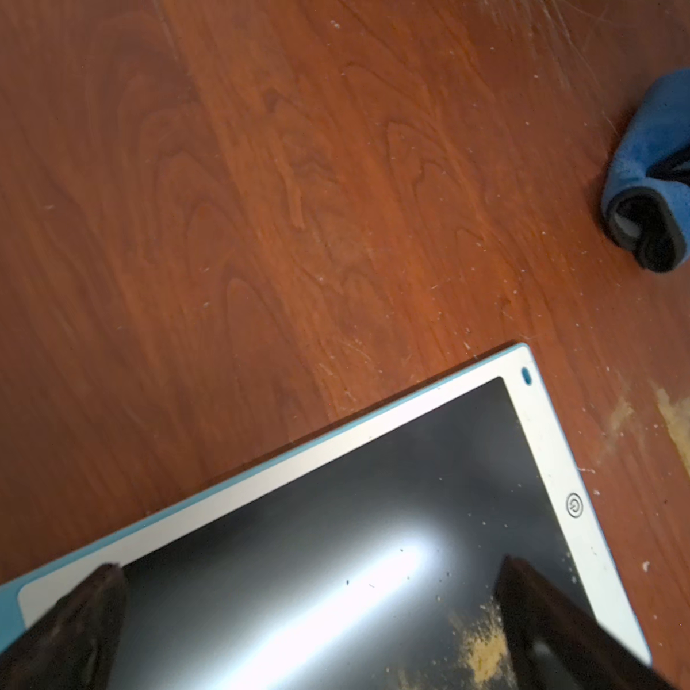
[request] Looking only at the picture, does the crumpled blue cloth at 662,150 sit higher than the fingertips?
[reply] Yes.
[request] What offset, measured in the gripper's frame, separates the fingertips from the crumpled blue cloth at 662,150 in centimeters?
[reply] 25.4 centimeters right, 8.6 centimeters up and 25.5 centimeters forward.
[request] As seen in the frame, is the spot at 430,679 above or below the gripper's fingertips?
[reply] Below.
